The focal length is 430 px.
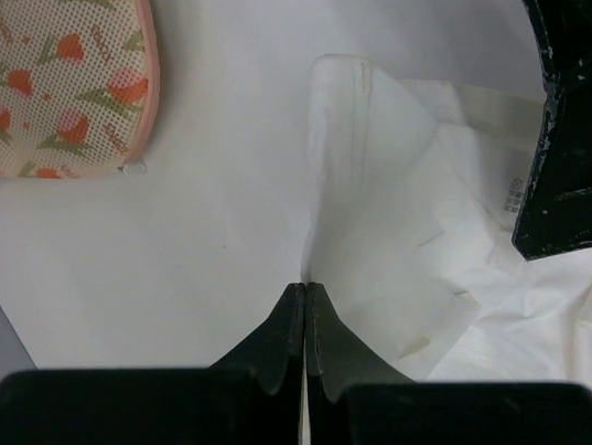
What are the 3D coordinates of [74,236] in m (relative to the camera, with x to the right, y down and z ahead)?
(-0.193, 0.013, 0.377)

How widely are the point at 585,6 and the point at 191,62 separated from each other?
0.25m

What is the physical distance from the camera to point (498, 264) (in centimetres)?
23.6

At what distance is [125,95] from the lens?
0.28m

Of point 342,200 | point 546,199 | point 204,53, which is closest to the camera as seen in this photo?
point 546,199

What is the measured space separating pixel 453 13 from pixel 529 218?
13.0cm

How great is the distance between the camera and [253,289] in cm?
31.5

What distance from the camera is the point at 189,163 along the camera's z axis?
12.50 inches

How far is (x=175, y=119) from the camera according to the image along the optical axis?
0.32 m

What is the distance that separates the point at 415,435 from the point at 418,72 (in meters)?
0.25

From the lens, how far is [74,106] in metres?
0.29

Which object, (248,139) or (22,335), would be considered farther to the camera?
(22,335)

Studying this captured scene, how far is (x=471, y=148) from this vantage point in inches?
9.07

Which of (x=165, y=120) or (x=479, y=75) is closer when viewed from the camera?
(x=479, y=75)

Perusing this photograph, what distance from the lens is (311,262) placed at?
0.620 feet

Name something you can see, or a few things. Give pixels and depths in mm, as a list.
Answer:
- white fabric (386, 193): 222 mm

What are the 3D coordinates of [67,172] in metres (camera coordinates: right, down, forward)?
(-0.166, -0.036, 0.315)

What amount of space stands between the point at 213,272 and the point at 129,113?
0.12 meters
